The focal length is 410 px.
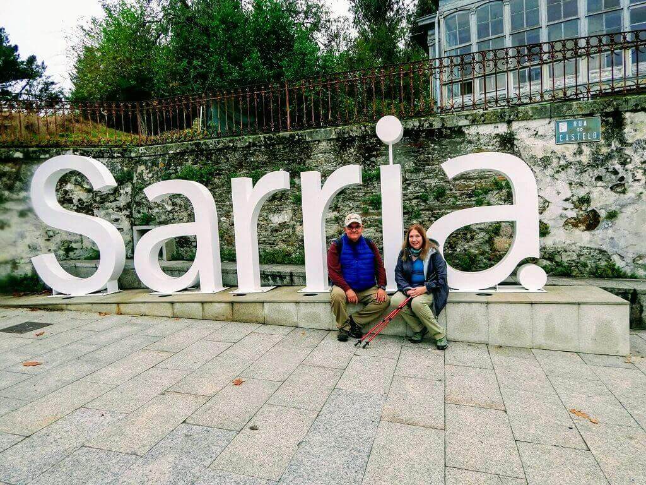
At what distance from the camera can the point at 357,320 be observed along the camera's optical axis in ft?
16.2

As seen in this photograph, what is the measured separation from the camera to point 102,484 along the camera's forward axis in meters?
2.32

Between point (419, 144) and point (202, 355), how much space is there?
4754mm

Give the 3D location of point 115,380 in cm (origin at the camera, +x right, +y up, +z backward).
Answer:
(-191, -127, -380)

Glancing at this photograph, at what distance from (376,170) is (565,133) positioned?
2.91m

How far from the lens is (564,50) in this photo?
5898mm

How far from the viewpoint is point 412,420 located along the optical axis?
3014 millimetres

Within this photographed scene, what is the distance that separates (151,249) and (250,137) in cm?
285

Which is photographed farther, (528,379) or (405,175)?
(405,175)

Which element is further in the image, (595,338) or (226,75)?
(226,75)

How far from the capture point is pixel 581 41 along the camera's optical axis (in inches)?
308

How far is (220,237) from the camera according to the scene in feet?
26.8

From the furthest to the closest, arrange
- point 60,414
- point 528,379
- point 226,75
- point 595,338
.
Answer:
point 226,75, point 595,338, point 528,379, point 60,414

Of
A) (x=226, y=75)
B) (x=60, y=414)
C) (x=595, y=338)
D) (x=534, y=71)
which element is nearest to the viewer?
(x=60, y=414)

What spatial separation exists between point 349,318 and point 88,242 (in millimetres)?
6117

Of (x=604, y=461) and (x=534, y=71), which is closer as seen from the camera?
(x=604, y=461)

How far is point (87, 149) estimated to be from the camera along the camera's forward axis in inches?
324

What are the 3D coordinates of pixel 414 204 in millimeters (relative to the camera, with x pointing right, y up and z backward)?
(1551, 645, -6953)

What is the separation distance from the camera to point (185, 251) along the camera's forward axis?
849cm

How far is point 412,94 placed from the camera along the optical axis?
6.77 meters

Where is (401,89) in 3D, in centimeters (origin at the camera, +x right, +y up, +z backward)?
(128, 248, -669)

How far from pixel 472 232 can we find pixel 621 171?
2208mm

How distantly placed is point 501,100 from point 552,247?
239 centimetres
